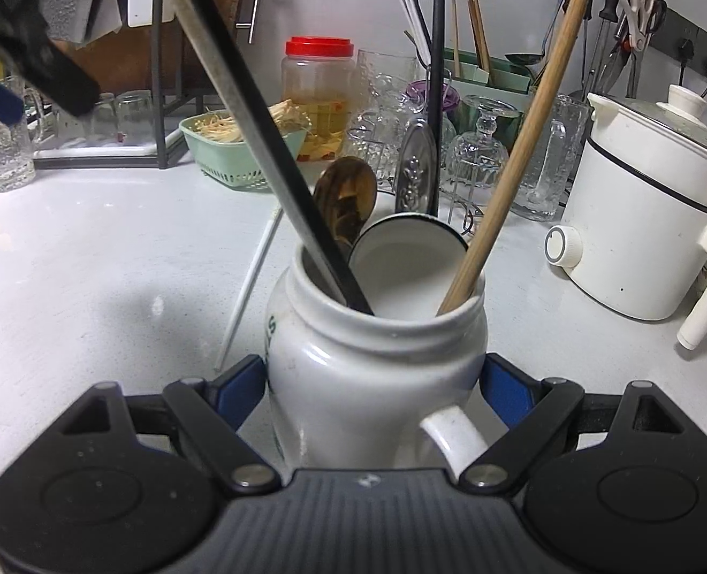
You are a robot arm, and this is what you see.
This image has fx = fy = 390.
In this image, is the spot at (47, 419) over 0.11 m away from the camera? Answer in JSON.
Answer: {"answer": true}
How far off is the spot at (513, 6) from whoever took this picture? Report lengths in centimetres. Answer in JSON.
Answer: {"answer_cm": 44.5}
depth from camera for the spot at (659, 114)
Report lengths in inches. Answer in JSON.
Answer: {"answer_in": 9.4}
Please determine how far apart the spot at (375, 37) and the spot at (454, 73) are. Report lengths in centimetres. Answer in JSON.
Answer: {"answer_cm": 13.6}
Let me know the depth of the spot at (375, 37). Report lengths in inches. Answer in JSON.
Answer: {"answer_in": 19.6}
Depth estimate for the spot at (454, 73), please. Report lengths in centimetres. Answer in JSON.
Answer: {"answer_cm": 46.1}
